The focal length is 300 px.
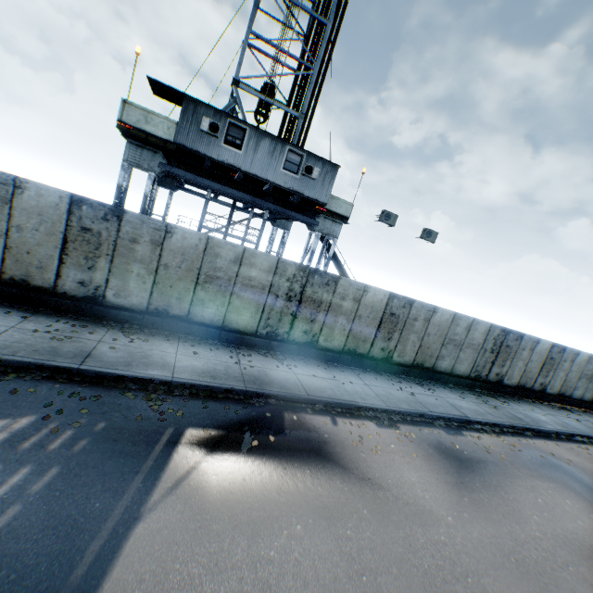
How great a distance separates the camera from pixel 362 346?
40.2 feet

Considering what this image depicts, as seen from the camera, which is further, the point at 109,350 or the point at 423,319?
the point at 423,319

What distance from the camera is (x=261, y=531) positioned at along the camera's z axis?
173 inches

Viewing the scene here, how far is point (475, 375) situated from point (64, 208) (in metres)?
17.9

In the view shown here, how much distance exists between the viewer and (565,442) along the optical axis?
40.3 feet

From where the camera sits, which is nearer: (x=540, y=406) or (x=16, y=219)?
(x=16, y=219)

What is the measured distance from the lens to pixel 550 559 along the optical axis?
18.7ft

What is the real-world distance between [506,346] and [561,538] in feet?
33.5

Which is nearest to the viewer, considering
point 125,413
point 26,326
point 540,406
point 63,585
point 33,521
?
point 63,585

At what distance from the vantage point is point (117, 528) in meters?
3.81

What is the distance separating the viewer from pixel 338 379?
34.6 feet

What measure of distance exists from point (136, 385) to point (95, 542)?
3562 millimetres

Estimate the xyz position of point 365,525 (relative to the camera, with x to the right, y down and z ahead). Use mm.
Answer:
(1182, 3928, 5078)

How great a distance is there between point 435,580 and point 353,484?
1.83 m

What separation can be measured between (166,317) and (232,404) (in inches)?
159

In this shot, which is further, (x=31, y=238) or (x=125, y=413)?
(x=31, y=238)

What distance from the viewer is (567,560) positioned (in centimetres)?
582

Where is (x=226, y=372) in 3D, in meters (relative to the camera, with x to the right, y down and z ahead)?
(-1.98, 2.14, 8.41)

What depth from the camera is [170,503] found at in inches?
172

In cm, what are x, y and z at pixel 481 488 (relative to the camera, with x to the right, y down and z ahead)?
(450, 468, 721)

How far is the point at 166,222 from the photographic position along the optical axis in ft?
29.4

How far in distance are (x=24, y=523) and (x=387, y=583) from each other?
481cm

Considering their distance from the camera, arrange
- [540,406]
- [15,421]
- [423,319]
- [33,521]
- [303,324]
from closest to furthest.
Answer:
[33,521]
[15,421]
[303,324]
[423,319]
[540,406]
